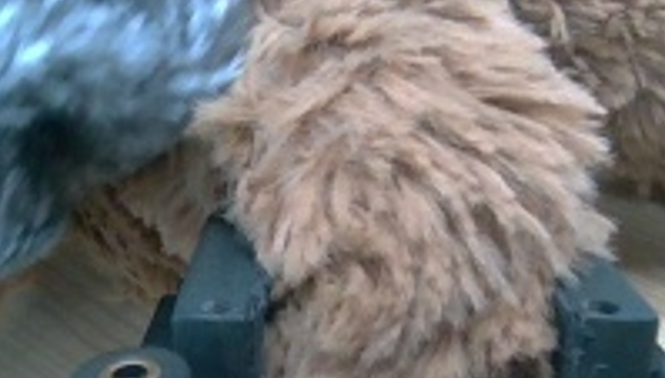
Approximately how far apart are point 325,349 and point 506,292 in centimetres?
2.1

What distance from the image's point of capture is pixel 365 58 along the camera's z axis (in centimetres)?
8.9

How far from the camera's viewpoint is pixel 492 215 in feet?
0.259

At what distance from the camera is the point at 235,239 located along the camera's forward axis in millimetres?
87

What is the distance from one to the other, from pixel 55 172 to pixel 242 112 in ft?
0.126

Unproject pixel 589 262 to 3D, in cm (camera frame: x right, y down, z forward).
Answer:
(3.0, 0.9, 8.5)

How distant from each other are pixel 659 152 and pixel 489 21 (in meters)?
0.089

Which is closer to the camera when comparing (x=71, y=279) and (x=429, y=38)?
(x=429, y=38)

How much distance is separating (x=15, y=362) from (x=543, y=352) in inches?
6.68

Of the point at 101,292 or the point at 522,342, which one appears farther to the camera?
the point at 101,292

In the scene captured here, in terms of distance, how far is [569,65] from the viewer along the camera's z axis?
0.164 metres

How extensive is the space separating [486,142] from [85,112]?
5.7cm

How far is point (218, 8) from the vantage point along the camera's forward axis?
0.095m

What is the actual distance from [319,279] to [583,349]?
28mm

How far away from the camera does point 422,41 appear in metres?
0.089

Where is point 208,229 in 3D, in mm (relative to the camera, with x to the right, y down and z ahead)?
(-15, 5, 90)

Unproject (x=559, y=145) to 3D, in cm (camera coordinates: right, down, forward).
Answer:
(2.6, -0.5, 8.3)

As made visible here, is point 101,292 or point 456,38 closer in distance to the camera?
point 456,38

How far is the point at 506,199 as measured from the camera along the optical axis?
0.080m

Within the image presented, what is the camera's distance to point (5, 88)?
0.312ft

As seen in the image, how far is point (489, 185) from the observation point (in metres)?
0.080
